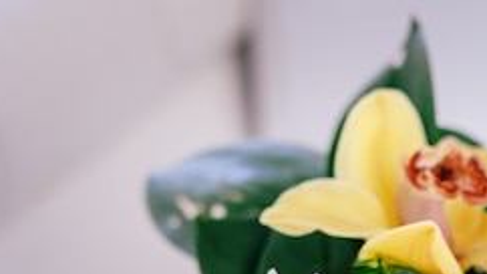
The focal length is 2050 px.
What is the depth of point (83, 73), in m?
1.200
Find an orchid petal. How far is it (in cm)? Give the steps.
Position in the image: (329, 210)
Edge pixels: (264, 210), (389, 212)
Apparent span = sqrt((389 - 264)**2 + (212 - 210)**2) = 125 px
Actual span ~ 5.4 cm
Distance = focal length * actual span / apparent span = 2050 * 5.4 / 125 = 88.6 cm
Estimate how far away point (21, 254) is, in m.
1.190
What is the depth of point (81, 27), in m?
1.193
